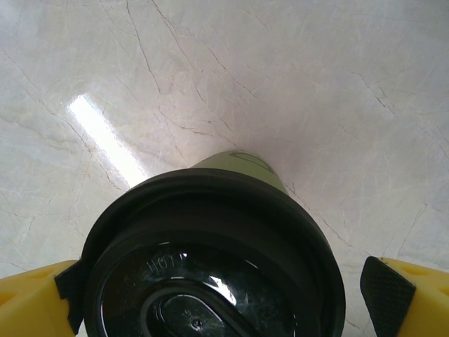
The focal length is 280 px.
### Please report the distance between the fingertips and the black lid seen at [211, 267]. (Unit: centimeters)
2.1

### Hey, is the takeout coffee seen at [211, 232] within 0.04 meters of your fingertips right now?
yes

